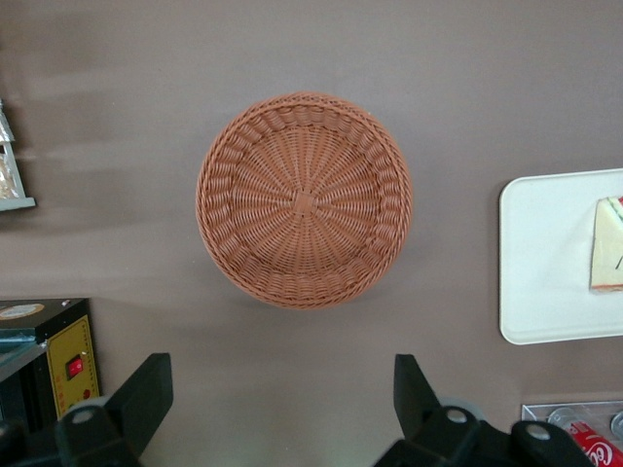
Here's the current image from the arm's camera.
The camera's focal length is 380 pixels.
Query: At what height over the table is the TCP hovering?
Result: 41.5 centimetres
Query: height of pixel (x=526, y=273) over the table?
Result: 0.0 centimetres
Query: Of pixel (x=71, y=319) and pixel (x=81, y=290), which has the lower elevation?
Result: pixel (x=81, y=290)
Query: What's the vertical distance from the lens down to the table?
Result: 56.6 centimetres
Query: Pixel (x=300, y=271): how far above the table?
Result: 1.5 centimetres
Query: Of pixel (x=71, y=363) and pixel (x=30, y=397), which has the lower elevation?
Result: pixel (x=71, y=363)
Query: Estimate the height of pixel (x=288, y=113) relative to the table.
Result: 4.2 centimetres
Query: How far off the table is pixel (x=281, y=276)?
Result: 2.0 centimetres
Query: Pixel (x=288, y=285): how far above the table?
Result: 3.0 centimetres
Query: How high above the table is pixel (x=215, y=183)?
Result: 4.0 centimetres
